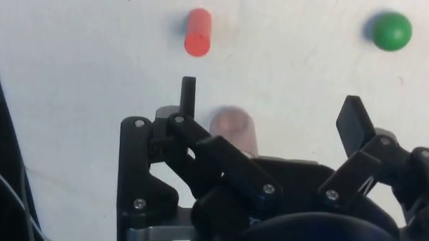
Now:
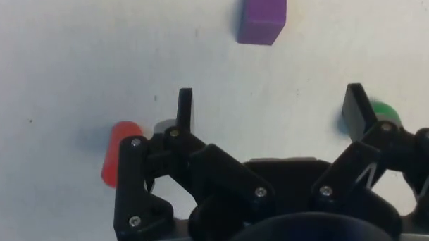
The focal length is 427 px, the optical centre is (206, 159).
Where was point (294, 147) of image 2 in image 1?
[327, 47]
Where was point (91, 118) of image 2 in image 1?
[175, 3]
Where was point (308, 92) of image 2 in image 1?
[345, 0]
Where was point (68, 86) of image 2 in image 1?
out of view
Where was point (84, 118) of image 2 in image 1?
[170, 3]
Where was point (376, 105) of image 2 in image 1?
[396, 16]
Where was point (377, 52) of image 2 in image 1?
out of view
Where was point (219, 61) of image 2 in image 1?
out of view
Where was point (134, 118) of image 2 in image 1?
[208, 7]
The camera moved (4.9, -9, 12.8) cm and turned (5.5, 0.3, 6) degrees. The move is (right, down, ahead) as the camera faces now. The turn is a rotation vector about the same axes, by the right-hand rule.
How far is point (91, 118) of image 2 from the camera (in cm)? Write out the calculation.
Match in image 1: (175, 3)
Lens distortion: small
Without the rotation = (175, 3) rotated by (-5.5, -0.3, -6) degrees = (160, 52)
Disparity in x = 160 - 91 = 69 px
Pixels from centre = 160 - 206 = -46 px
Depth = (focal length · move right - pixels from centre · move ahead) / disparity = (427 · 4.9 - (-46) · 12.8) / 69 = (2092.3 - (-588.8)) / 69 = 2681.1 / 69 = 38.9 cm
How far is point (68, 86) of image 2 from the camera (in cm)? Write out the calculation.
Match in image 1: out of view, so can't triangulate
Depth ≈ 36.7 cm
